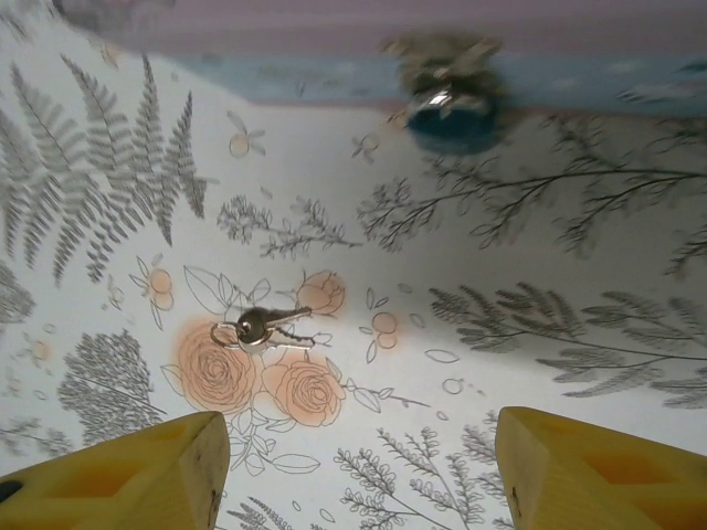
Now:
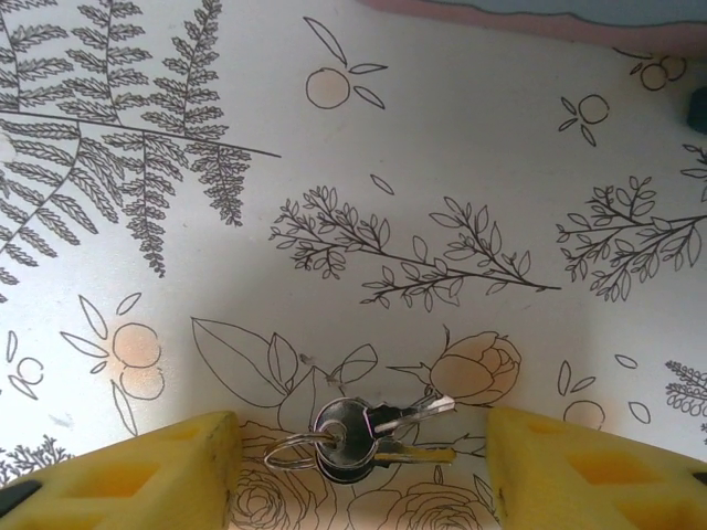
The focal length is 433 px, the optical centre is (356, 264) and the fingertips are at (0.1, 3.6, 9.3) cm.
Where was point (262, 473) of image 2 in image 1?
[218, 352]
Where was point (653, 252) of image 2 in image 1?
[412, 221]
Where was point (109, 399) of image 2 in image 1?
[150, 309]
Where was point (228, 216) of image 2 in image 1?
[198, 213]
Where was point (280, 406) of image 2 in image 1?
[225, 313]
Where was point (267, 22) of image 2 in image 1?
[211, 116]
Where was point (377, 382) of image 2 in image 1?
[271, 300]
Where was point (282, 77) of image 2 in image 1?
[219, 143]
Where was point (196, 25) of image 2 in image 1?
[181, 121]
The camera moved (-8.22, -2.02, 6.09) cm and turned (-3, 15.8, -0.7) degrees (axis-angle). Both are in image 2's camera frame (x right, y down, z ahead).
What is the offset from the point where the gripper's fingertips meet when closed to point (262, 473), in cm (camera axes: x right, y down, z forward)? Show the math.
Same point in image 1: (218, 352)
Lens distortion: small
Without the rotation = (218, 352) rotated by (3, -15.8, 0.7) degrees = (71, 336)
Parallax in x = 71 − 262 = -191 px
Pixels from centre = 71 − 356 = -285 px
Depth = (focal length × move right − pixels from centre × move ahead) / parallax = (433 × (-8.22) − (-285) × 6.09) / (-191) = (-3559.26 − (-1735.65)) / (-191) = -1823.61 / (-191) = 9.5 cm
Right of the camera = (x − centre x) × depth / focal length = (262 − 356) × 9.5 / 433 = -2.1 cm
Down from the camera = (y − centre y) × depth / focal length = (473 − 264) × 9.5 / 433 = 4.6 cm
Offset = (right, down, depth) − fingertips = (-2.1, 4.6, 9.5) − (0.1, 3.6, 9.3) = (-2.2, 1.0, 0.2) cm
Would closing now pinch that exact spot? maybe
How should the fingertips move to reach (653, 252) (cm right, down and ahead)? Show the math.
Same point in image 1: (412, 221)
Lens distortion: small
Without the rotation = (412, 221) rotated by (3, -15.8, 0.7) degrees = (292, 198)
Parallax in x = 292 − 653 = -361 px
Pixels from centre = 292 − 356 = -64 px
Depth = (focal length × move right − pixels from centre × move ahead) / parallax = (433 × (-8.22) − (-64) × 6.09) / (-361) = (-3559.26 − (-389.76)) / (-361) = -3169.5 / (-361) = 8.8 cm
Right of the camera = (x − centre x) × depth / focal length = (653 − 356) × 8.8 / 433 = 6.0 cm
Down from the camera = (y − centre y) × depth / focal length = (252 − 264) × 8.8 / 433 = -0.2 cm
Offset = (right, down, depth) − fingertips = (6.0, -0.2, 8.8) − (0.1, 3.6, 9.3) = (5.9, -3.8, -0.5) cm
Would closing now pinch that exact spot? no
